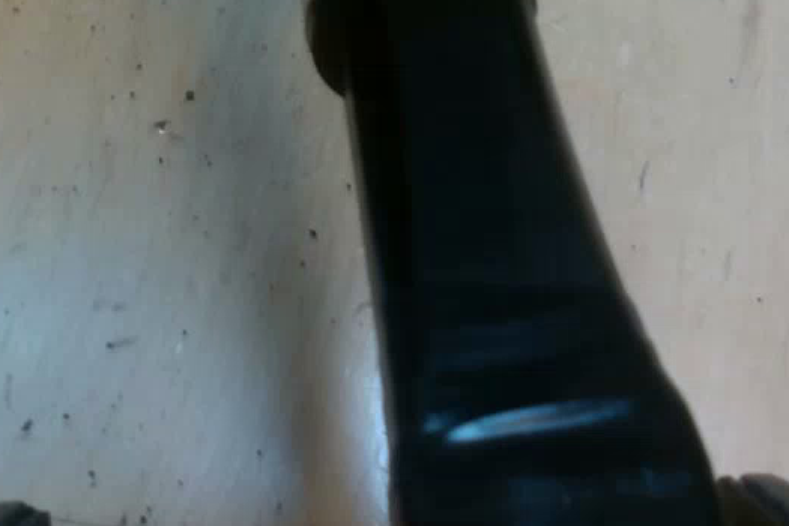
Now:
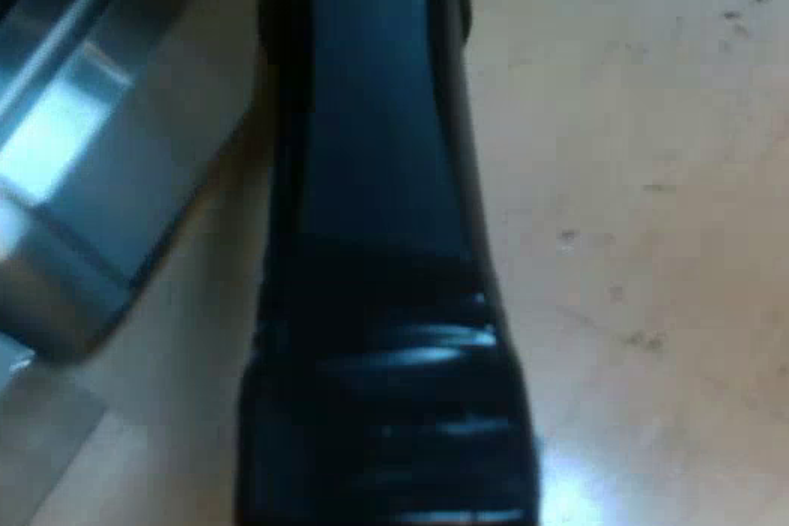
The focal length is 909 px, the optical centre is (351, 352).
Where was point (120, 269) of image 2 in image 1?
out of view
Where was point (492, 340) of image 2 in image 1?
moved
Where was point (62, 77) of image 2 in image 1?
out of view
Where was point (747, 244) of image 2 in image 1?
[216, 382]
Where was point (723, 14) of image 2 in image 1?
[140, 128]
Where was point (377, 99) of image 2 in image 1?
moved
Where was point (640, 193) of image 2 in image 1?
[92, 359]
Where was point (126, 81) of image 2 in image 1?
out of view
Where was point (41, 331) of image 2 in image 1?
out of view
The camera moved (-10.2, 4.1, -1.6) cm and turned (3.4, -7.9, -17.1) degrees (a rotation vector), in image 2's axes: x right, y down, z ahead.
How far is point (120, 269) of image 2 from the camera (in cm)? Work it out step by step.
Same point in image 1: out of view, so can't triangulate
Estimated depth: about 20.1 cm
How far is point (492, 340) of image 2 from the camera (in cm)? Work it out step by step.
Same point in image 1: it moved, so can't triangulate
Estimated depth: about 8.4 cm
